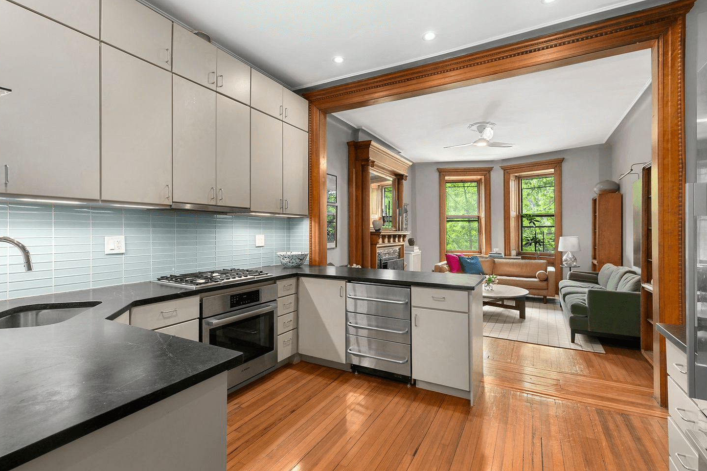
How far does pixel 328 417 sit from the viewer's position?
2270 millimetres

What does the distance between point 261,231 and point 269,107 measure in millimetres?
1198

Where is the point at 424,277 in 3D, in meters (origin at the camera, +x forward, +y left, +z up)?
(2.76, -0.57, -0.34)

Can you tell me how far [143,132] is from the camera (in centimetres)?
213

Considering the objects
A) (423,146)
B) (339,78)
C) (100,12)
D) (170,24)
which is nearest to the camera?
(100,12)

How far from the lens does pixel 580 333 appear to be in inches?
151

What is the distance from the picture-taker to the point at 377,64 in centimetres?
323

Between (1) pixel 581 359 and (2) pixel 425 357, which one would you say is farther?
(1) pixel 581 359

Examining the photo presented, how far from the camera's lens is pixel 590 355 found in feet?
11.3

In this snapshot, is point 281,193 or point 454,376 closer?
point 454,376

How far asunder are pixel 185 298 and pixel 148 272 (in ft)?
1.94

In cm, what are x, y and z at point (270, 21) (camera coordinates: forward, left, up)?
(255, 62, 159)

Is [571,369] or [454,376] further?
[571,369]

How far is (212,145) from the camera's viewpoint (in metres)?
2.60

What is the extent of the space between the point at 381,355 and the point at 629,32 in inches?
115

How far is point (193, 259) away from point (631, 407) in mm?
3429

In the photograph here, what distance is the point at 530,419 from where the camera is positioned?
7.41ft

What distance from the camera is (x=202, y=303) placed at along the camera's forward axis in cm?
224

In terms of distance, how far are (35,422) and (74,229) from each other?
1905mm

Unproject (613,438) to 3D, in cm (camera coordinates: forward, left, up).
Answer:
(205, -154, -121)

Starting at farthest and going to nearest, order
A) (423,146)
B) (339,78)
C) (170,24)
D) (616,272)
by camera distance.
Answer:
1. (423,146)
2. (616,272)
3. (339,78)
4. (170,24)

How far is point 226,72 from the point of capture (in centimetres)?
269

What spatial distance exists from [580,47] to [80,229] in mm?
3623
